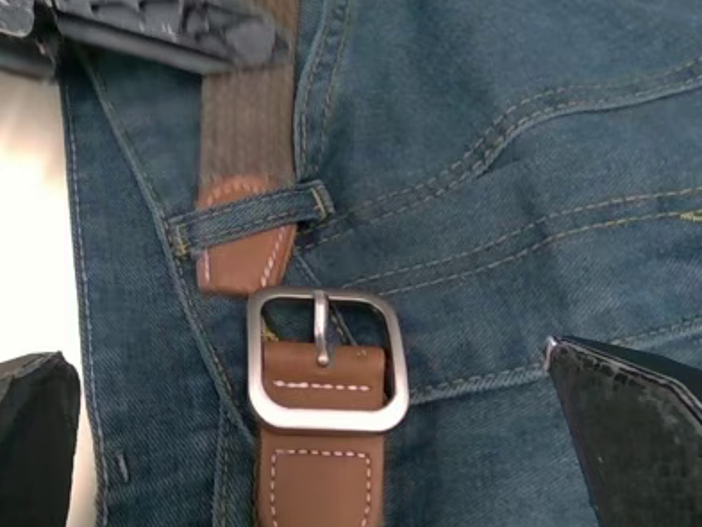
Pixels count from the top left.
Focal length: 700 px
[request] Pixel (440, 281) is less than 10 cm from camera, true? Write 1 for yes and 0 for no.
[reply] 0
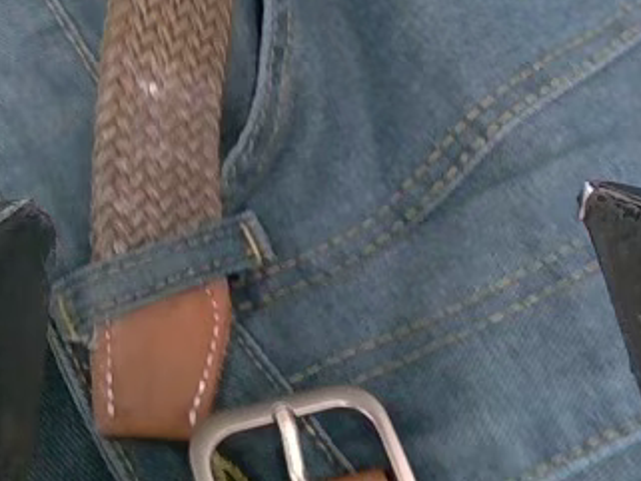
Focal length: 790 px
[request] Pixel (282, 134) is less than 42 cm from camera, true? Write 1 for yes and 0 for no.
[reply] 1
